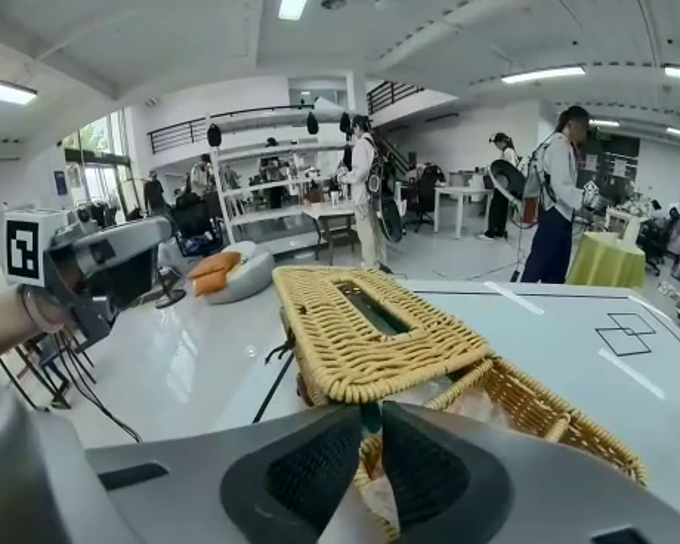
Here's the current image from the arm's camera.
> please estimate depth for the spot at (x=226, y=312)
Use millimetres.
2155 millimetres
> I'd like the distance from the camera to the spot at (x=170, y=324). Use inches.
82.5 inches
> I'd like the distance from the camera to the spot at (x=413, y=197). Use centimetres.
383.5 centimetres
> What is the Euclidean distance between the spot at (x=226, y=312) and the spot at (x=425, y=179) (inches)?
142.3 inches
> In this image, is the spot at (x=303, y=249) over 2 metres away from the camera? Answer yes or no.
yes
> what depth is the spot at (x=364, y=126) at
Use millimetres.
1947 millimetres
